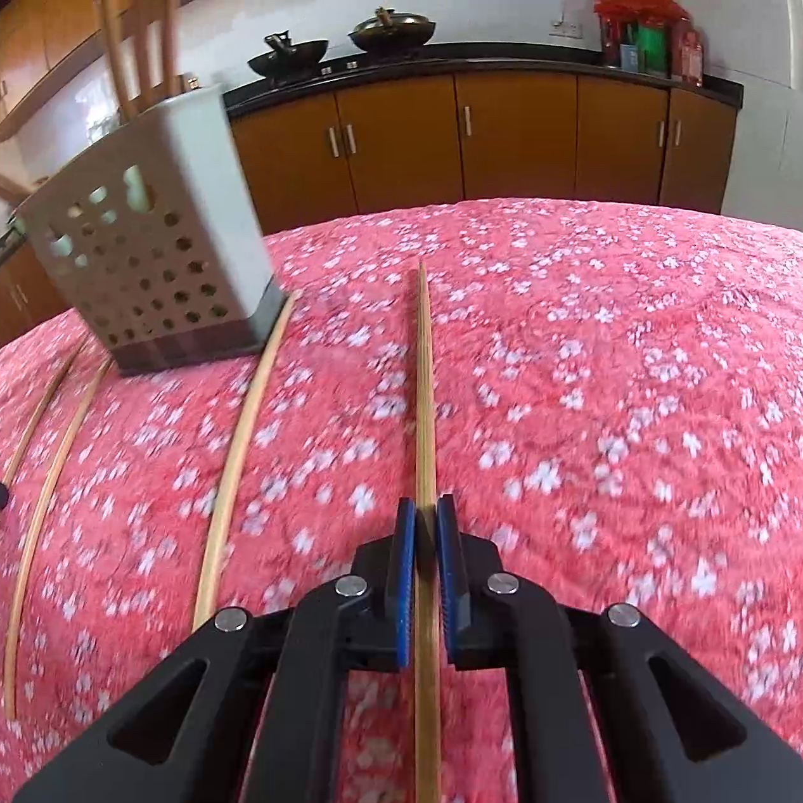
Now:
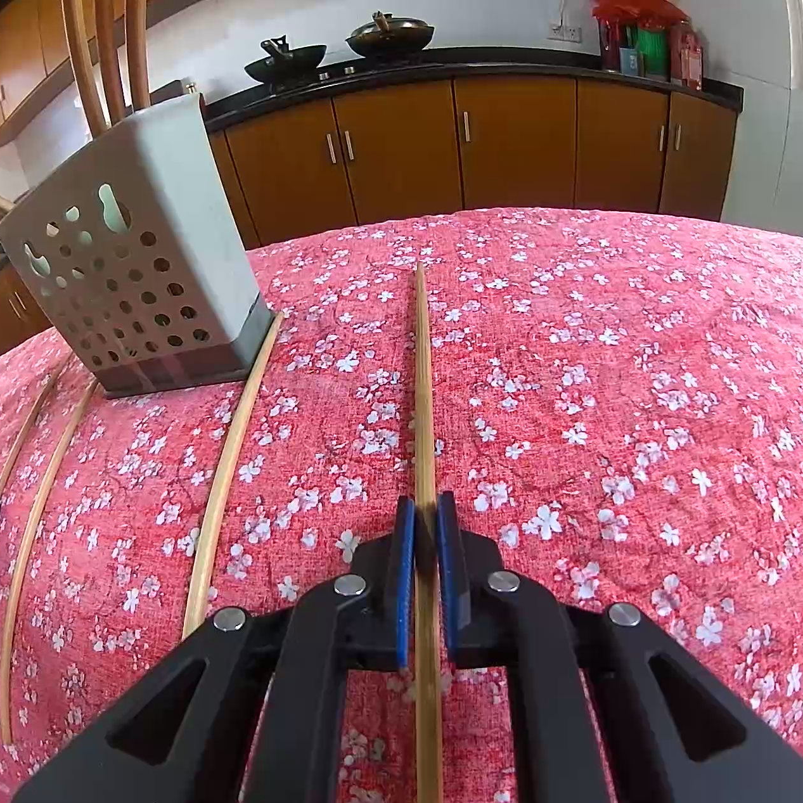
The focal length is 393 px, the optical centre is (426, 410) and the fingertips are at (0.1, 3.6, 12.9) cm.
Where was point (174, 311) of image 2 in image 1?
[194, 288]
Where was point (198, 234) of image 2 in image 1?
[220, 214]
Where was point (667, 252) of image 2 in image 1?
[661, 241]
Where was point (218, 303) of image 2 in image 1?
[237, 280]
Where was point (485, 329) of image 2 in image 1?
[488, 308]
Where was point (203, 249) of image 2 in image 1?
[224, 228]
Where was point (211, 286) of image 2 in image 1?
[232, 263]
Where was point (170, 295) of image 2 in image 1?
[190, 273]
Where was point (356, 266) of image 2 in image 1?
[364, 251]
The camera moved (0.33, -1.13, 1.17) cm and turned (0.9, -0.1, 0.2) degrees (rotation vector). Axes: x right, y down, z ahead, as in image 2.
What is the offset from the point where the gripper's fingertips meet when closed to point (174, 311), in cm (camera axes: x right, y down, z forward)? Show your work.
Same point in image 1: (194, 288)
Lens distortion: too large to triangulate
Estimated depth ~ 15.4 cm
Right of the camera ~ -12.0 cm
Down from the camera ~ -4.7 cm
From the fingertips = (right, down, depth) - fingertips = (-12.0, -4.7, 15.4) - (0.1, 3.6, 12.9) = (-12.1, -8.3, 2.5) cm
Between the fingers? no
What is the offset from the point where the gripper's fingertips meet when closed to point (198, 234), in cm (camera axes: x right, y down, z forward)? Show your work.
Same point in image 1: (220, 214)
Lens distortion: too large to triangulate
Estimated depth ~ 13.5 cm
Right of the camera ~ -9.8 cm
Down from the camera ~ -7.6 cm
From the fingertips = (right, down, depth) - fingertips = (-9.8, -7.6, 13.5) - (0.1, 3.6, 12.9) = (-9.9, -11.2, 0.6) cm
Between the fingers? no
